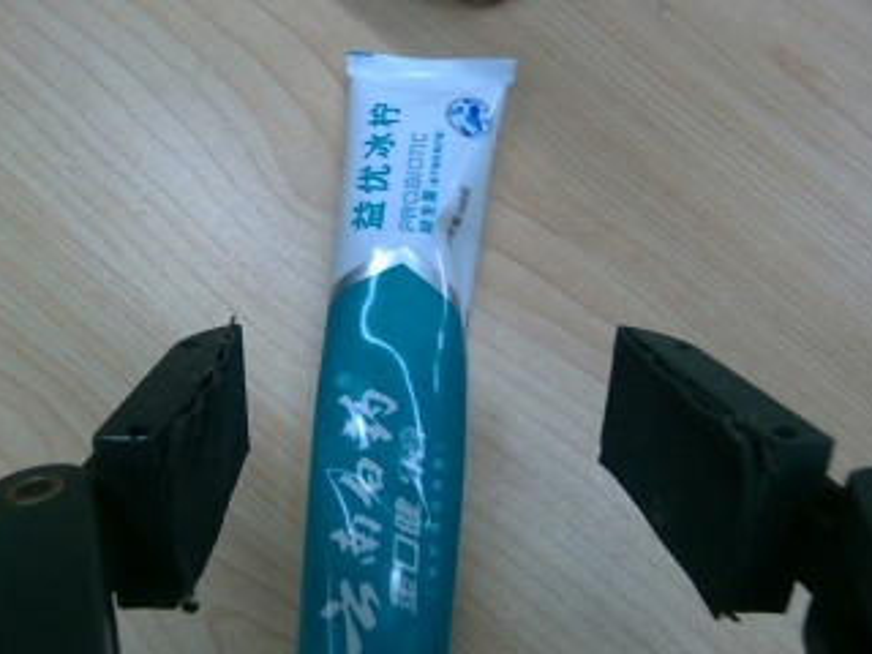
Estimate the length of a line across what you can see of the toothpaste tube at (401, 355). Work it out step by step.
Real size ≈ 3.3 cm
Edge pixels: (324, 348), (465, 362)
Apparent size = √((465 − 324)² + (362 − 348)²) = 142 px
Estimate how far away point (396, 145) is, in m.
0.148
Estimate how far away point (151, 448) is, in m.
0.065
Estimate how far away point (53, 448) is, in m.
0.144
